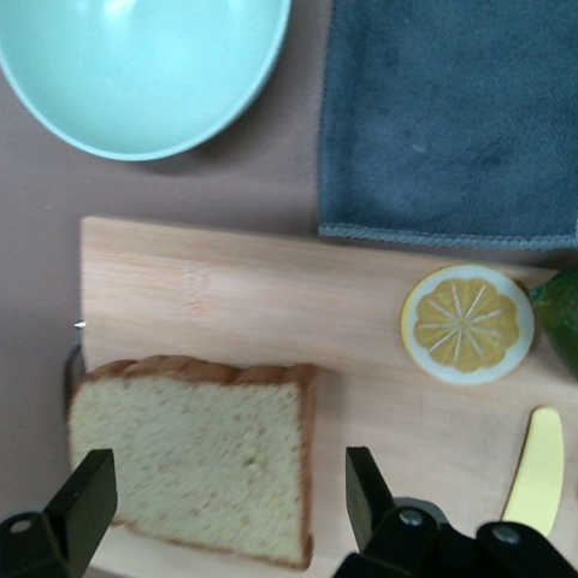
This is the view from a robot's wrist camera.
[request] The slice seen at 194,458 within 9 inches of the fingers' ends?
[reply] Yes.
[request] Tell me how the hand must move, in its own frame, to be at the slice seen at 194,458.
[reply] Left by 1.0 inches / down by 1.7 inches / forward by 3.4 inches.
